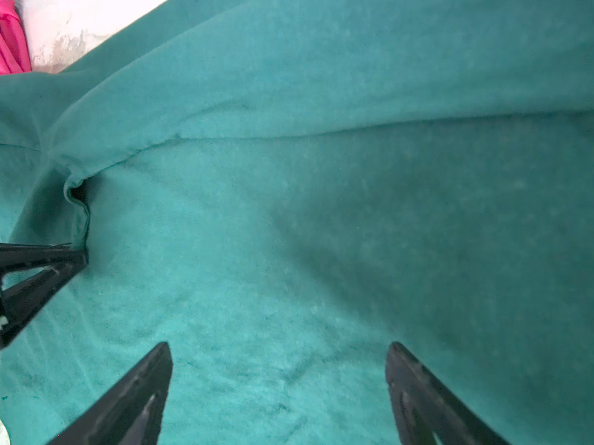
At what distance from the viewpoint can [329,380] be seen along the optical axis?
0.13 m

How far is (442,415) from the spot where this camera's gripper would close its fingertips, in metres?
0.05

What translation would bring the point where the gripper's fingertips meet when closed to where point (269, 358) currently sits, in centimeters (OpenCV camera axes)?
(-0.9, 2.6, 5.4)

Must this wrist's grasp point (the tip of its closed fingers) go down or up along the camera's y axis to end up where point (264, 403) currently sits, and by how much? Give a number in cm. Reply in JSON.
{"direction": "down", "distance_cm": 5.1}

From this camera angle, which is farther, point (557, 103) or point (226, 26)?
point (226, 26)

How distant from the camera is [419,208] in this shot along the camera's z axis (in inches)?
4.73

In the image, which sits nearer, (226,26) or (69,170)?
(226,26)

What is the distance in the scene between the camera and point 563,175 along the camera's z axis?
102 mm

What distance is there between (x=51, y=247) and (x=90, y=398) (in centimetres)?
13.4

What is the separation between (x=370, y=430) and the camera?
12.7 centimetres

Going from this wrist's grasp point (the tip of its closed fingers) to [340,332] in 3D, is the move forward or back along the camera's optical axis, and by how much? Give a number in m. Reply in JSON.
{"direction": "forward", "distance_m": 0.038}

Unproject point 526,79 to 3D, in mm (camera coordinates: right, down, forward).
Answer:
(91, -54, 106)

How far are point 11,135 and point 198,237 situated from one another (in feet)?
0.83

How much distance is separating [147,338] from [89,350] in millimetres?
85

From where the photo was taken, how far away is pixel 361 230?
130 millimetres

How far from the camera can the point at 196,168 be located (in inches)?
6.67

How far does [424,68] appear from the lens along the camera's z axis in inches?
4.54

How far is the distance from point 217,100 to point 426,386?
15.6cm

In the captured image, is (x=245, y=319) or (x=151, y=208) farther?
(x=151, y=208)

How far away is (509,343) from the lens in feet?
0.35

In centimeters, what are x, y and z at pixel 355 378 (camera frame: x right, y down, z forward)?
(2.9, 7.4, 13.0)

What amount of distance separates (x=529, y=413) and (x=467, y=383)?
2.1cm

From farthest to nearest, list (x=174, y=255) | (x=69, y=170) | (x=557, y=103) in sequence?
(x=69, y=170)
(x=174, y=255)
(x=557, y=103)

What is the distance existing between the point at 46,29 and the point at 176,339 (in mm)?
363

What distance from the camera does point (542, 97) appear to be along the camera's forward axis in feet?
0.34

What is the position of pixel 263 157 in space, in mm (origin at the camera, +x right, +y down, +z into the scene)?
(-21, -37, 150)

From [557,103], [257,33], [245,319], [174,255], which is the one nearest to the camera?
[557,103]
